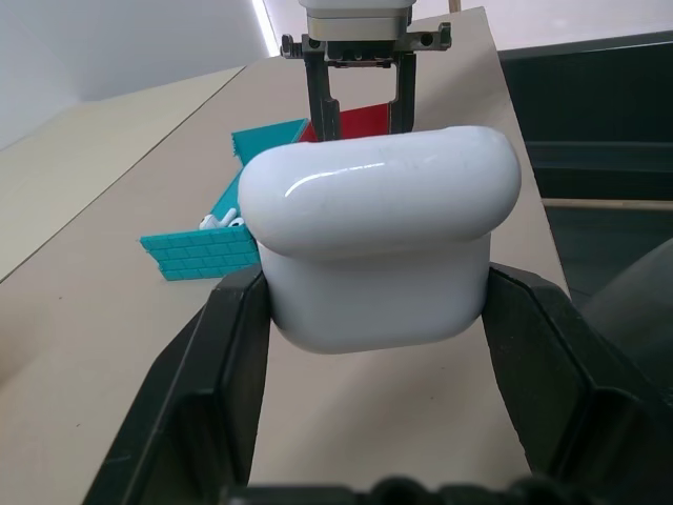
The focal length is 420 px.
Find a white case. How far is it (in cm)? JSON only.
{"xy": [380, 233], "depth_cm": 7.2}
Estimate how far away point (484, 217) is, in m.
0.073
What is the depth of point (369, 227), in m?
0.071
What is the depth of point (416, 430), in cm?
13.6
